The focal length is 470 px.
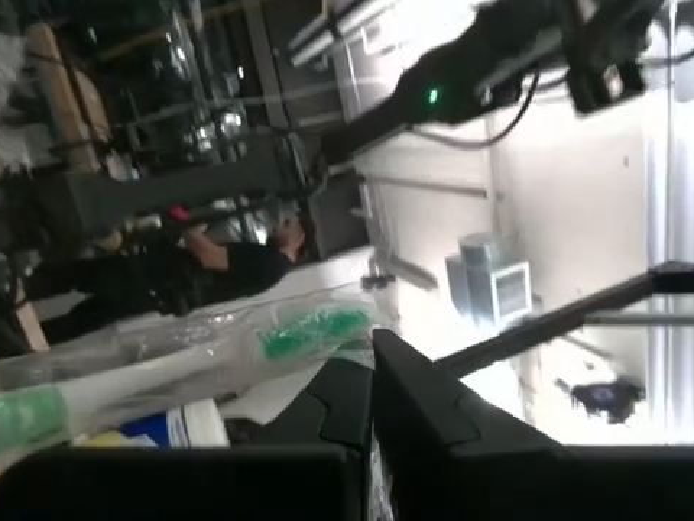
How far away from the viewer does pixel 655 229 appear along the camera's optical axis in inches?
69.85

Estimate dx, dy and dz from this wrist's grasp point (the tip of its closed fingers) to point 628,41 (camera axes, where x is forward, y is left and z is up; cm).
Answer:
(21.2, -18.4, 16.9)

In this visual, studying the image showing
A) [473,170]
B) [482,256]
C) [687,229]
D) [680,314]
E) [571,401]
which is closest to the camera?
[680,314]

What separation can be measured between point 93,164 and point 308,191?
1284 millimetres

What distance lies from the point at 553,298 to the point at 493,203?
78.2cm

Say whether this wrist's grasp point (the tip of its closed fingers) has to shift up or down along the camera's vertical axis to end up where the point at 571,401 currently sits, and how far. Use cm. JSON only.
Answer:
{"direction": "down", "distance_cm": 81.8}

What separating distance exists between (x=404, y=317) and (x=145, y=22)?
3.83 meters

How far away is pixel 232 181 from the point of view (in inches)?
22.93

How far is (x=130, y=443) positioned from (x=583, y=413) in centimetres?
286.6

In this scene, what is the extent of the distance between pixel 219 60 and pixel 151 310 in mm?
3336

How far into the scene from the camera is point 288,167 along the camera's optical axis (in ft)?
2.01

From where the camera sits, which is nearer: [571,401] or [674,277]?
[674,277]

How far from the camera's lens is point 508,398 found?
11.541 feet

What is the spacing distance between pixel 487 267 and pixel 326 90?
282.9 cm

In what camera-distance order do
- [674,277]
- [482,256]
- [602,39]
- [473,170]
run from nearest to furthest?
[602,39] < [674,277] < [482,256] < [473,170]

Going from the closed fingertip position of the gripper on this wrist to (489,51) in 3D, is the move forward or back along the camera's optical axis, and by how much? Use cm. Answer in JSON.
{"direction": "forward", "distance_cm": 28.4}

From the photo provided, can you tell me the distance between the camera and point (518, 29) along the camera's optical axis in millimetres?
361

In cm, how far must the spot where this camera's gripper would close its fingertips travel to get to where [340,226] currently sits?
541.5

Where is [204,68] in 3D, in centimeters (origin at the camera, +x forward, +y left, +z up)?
(439.0, 135.1, 181.5)

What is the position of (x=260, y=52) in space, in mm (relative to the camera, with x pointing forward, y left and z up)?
(4647, 861, 2070)

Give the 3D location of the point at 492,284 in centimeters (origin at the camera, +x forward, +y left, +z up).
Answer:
(311.8, -95.5, -15.8)

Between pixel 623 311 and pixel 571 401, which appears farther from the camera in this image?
pixel 571 401

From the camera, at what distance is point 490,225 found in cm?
356.0

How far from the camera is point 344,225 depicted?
5.53m

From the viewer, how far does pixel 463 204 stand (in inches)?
151.82

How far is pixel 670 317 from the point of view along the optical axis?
74.1 cm

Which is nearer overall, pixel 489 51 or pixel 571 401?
pixel 489 51
